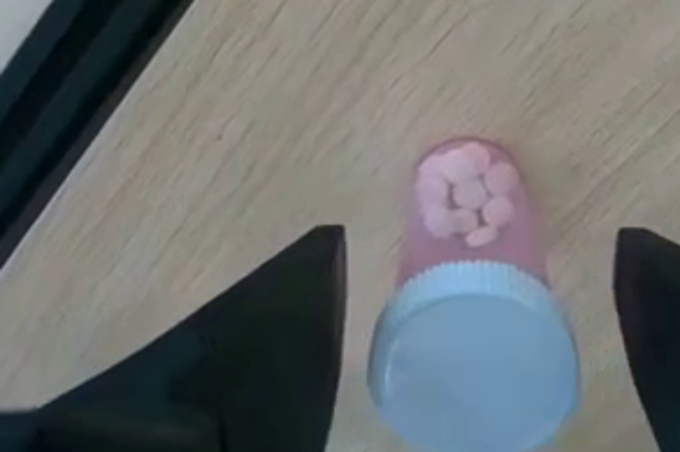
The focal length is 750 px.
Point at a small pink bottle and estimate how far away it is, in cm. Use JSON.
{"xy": [472, 367], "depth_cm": 9.2}
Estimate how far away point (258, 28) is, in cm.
14.8
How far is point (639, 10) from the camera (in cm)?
14.2
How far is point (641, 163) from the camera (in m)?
0.151
